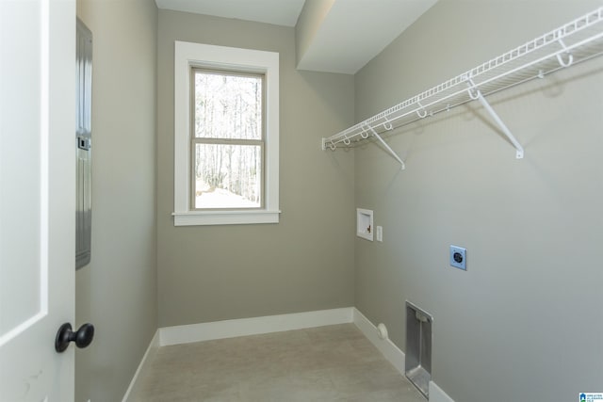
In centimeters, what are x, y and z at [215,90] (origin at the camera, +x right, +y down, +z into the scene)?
(-76, -98, 248)

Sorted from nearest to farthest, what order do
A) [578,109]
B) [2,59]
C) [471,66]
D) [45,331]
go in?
[2,59]
[45,331]
[578,109]
[471,66]

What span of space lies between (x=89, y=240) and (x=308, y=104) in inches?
79.2

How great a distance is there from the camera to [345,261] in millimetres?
2705

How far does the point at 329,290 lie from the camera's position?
2.68 meters

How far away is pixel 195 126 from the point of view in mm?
2438

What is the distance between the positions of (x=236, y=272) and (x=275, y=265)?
34 centimetres

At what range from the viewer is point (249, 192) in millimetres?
2568

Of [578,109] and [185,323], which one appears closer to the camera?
[578,109]

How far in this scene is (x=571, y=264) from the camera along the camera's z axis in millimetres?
1018

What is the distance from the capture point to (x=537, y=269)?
1133mm

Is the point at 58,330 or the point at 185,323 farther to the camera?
the point at 185,323

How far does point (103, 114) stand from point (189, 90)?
48.9 inches

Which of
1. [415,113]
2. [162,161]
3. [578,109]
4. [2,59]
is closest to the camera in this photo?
[2,59]

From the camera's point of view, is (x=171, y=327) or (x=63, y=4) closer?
(x=63, y=4)

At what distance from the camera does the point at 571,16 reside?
3.29ft

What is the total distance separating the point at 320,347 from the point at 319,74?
2.40 metres

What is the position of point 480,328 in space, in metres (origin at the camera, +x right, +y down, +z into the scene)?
(0.88, 0.63, 1.38)

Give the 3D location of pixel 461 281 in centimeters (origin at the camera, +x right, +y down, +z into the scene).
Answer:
(85, 43, 149)

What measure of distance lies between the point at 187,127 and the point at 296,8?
4.31ft

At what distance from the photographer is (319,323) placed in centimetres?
264

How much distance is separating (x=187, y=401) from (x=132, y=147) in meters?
1.57

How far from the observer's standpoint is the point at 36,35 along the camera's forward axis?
628 mm
